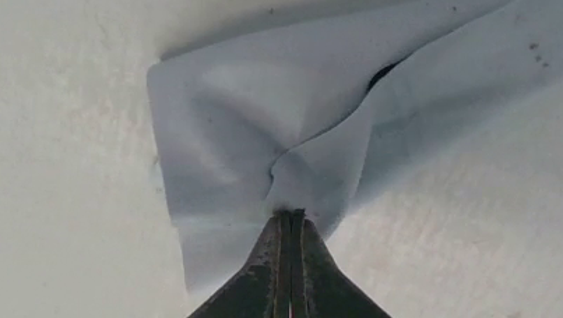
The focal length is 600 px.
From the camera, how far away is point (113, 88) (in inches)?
6.37

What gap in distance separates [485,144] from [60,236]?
12.7 cm

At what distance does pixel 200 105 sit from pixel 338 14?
42 millimetres

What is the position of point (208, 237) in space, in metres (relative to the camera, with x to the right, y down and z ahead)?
(-0.021, 0.023, 0.176)

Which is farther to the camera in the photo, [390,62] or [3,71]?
[3,71]

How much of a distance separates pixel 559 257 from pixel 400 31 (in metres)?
0.078

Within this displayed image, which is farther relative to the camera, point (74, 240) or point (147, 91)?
point (74, 240)

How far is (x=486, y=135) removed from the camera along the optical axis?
15.1 cm

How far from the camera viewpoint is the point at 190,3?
149mm

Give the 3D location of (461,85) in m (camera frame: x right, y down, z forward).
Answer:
(0.044, -0.018, 0.144)

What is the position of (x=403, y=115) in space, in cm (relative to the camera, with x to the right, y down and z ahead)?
(3.0, -1.1, 14.9)

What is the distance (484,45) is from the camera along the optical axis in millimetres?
139

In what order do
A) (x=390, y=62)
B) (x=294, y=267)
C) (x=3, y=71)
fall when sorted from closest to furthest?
(x=294, y=267) → (x=390, y=62) → (x=3, y=71)

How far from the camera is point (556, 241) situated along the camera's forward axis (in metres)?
0.161

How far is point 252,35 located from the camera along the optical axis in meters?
0.148

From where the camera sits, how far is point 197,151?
162 mm

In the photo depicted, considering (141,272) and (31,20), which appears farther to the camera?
(141,272)

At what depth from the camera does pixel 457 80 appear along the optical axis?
0.144 m

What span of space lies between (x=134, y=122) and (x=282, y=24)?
5.0cm

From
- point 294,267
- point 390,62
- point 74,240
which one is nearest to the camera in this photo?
point 294,267

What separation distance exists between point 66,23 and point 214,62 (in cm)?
4.0

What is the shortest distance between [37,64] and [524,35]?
0.406 feet

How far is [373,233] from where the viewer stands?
0.168m
